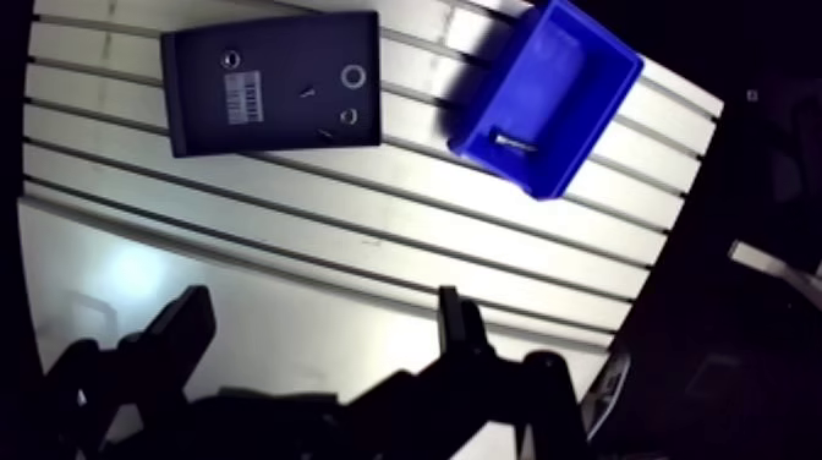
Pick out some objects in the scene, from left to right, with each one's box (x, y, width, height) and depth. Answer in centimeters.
- black tray: [161, 11, 221, 146], 41.8 cm
- metal bolt: [220, 50, 21, 20], 40.2 cm
- metal bolt: [340, 108, 18, 17], 43.4 cm
- blue plastic bin: [449, 0, 193, 199], 42.7 cm

